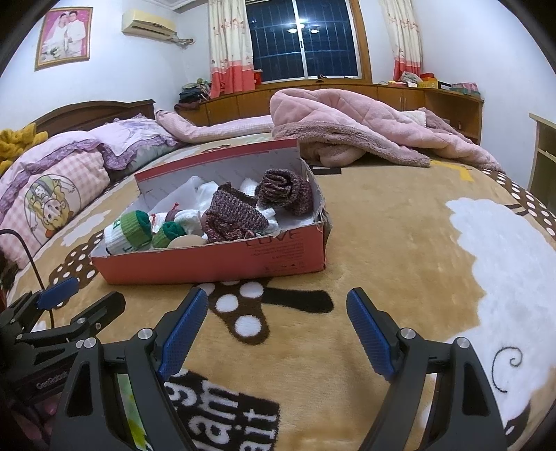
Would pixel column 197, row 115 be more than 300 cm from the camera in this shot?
No.

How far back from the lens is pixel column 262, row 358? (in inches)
5.1 in.

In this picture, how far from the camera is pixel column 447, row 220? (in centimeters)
21.3 cm.

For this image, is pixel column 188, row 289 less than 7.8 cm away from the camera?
No.

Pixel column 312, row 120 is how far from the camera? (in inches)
15.9 in.

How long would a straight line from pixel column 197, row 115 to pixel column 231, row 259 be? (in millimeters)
2547 mm.

